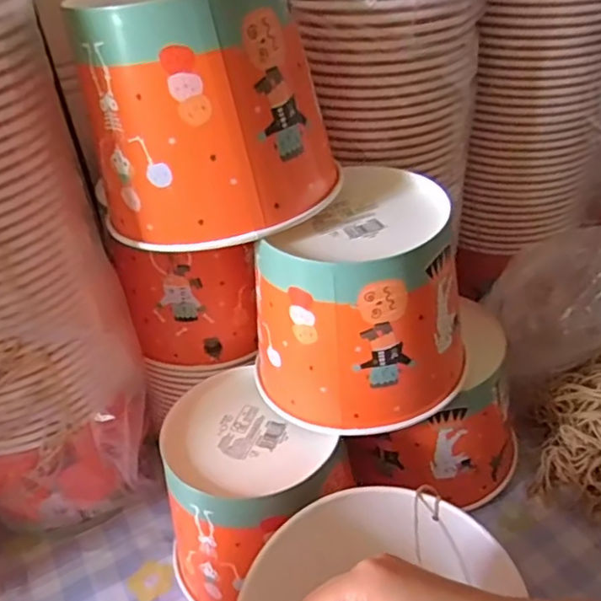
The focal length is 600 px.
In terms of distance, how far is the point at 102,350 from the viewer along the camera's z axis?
42.4 centimetres

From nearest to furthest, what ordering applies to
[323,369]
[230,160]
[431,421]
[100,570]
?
[230,160] → [323,369] → [431,421] → [100,570]

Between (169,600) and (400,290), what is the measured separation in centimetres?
32.0

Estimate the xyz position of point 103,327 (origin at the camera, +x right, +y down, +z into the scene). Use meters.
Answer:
(-0.133, 0.019, 0.418)

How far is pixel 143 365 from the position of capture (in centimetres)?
49.4

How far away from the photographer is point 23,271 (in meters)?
0.38

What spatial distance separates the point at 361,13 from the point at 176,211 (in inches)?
7.13

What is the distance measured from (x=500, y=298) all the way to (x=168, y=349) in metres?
0.31

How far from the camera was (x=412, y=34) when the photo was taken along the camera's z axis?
415mm

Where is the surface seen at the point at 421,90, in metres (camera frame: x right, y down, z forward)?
(0.089, -0.153, 0.443)

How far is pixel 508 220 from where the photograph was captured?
0.60 m

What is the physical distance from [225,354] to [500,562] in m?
0.27

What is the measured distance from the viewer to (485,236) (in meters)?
0.60

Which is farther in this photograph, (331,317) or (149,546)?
(149,546)

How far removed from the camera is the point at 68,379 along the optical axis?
0.43m

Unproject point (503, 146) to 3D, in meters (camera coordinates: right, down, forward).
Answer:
(0.189, -0.142, 0.555)

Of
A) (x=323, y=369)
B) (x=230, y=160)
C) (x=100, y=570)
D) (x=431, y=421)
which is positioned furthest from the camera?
(x=100, y=570)

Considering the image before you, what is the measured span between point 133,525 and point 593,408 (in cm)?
42.8

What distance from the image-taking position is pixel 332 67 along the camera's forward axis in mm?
433

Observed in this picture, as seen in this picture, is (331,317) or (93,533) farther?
(93,533)

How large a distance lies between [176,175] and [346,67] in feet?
0.51

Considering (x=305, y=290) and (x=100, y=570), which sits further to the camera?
(x=100, y=570)

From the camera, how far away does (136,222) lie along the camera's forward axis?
397 millimetres
